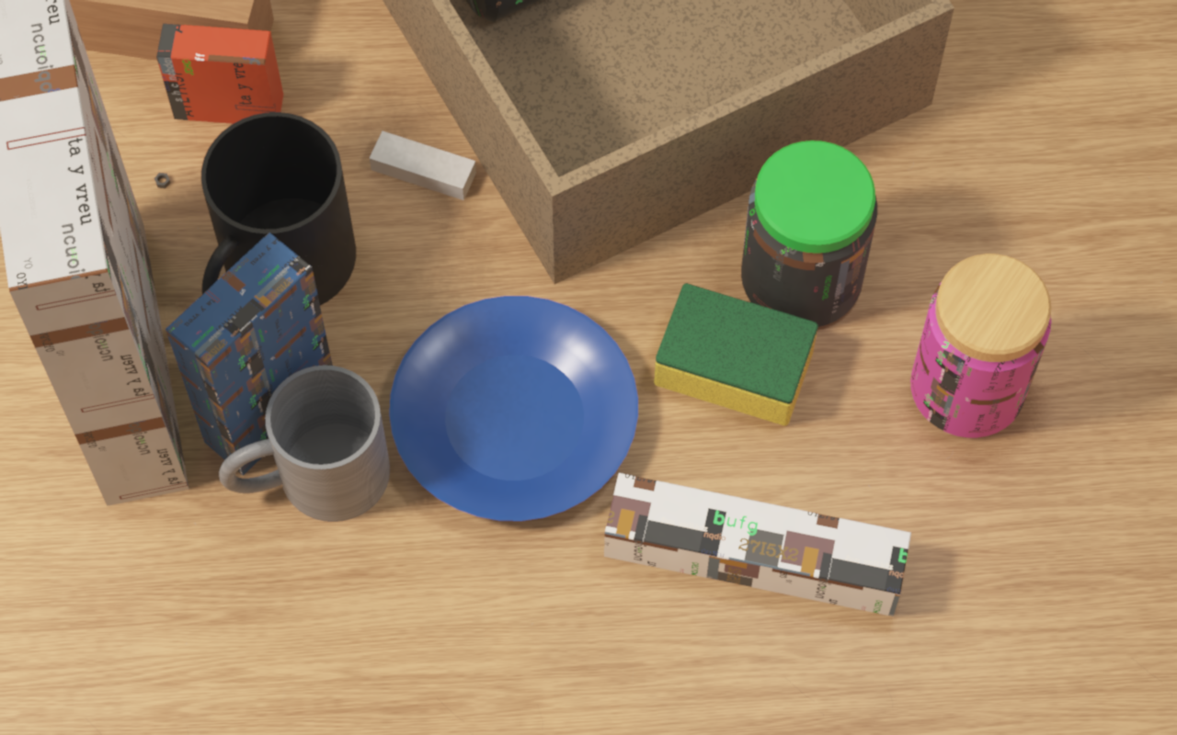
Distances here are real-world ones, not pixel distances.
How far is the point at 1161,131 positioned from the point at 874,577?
0.41 m

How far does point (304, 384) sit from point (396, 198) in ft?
0.64

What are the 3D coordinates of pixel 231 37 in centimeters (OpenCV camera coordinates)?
(-24.0, -22.2, 166.4)

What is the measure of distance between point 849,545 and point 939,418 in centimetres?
11.9

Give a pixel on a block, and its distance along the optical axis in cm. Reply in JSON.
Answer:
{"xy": [423, 165], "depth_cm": 169.5}

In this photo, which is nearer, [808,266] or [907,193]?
[808,266]

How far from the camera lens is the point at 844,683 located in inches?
61.03

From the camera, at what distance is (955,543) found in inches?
62.64

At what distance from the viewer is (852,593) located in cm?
154.8

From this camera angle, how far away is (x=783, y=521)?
5.098 feet

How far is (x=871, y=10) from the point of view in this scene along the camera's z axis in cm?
173.2

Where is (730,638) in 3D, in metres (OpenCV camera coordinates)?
(0.090, 0.171, 1.563)

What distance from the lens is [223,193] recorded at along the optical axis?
1.64 m

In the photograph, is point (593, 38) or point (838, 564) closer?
point (838, 564)

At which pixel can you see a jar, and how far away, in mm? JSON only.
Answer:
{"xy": [809, 231], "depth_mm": 1556}

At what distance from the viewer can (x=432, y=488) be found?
5.200 feet

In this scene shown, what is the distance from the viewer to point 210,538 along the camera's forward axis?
159.3 cm

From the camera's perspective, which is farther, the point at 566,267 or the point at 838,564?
the point at 566,267

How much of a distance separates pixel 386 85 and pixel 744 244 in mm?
293
